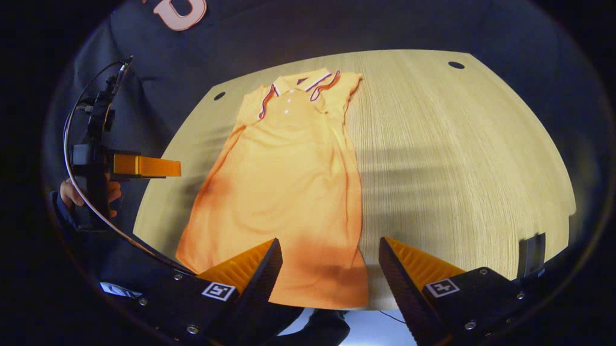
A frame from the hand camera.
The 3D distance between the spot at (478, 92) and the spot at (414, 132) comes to 25.9cm.
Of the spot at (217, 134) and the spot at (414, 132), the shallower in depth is the spot at (414, 132).
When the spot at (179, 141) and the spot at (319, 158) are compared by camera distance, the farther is the spot at (179, 141).
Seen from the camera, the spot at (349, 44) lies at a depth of 50.0cm.
